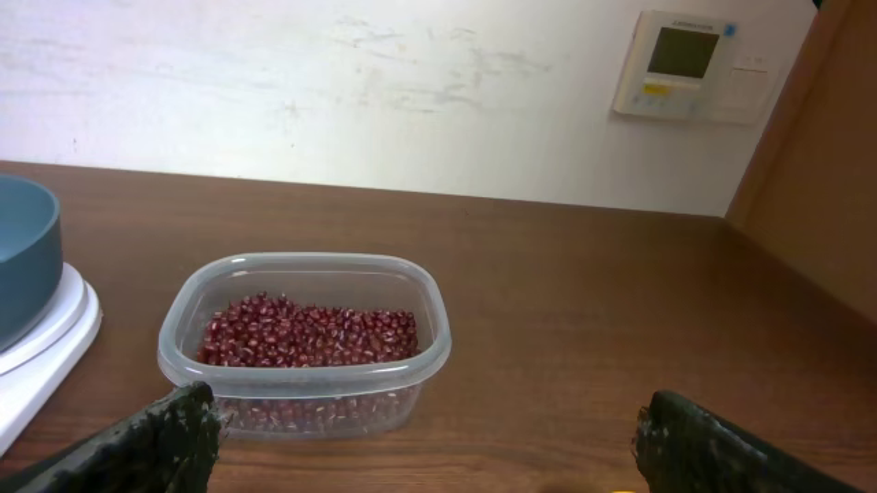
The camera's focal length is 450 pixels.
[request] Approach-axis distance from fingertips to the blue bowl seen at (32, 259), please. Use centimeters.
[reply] 14.1 centimeters
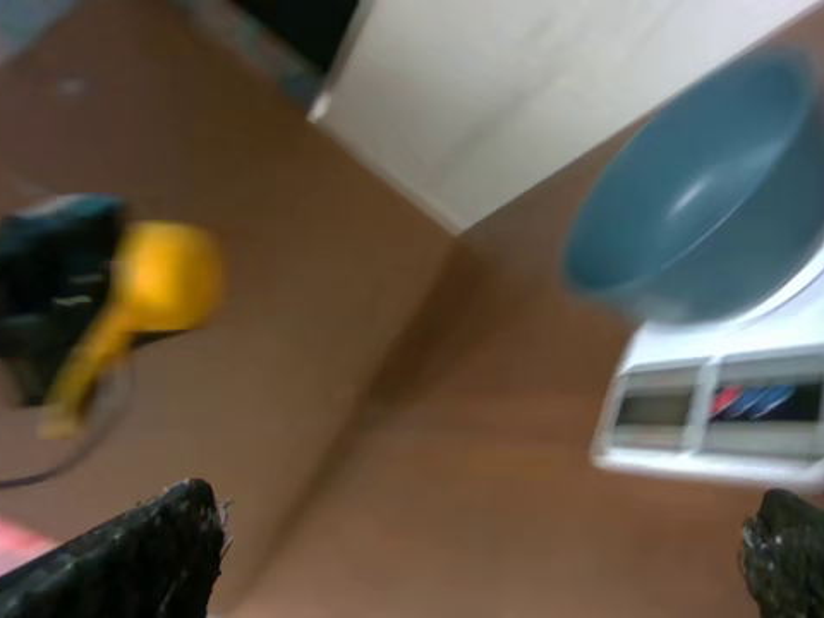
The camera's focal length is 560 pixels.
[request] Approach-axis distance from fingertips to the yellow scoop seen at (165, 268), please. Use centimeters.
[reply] 21.0 centimeters
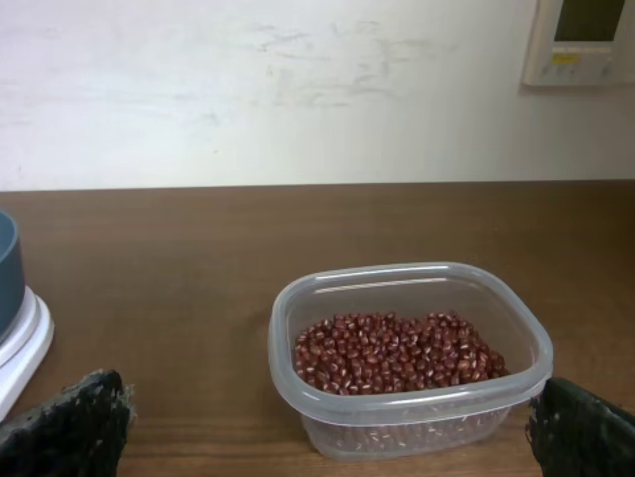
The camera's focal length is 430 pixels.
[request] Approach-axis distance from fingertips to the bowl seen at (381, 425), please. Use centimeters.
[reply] 8.2 centimeters
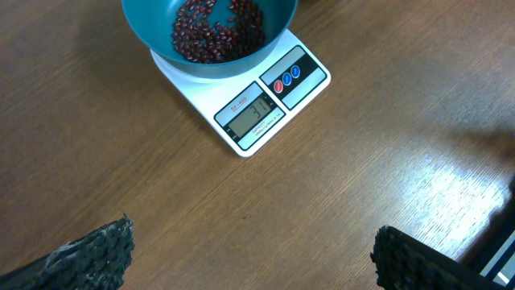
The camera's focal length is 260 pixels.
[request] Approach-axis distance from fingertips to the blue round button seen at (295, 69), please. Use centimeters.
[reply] 26.1 centimeters
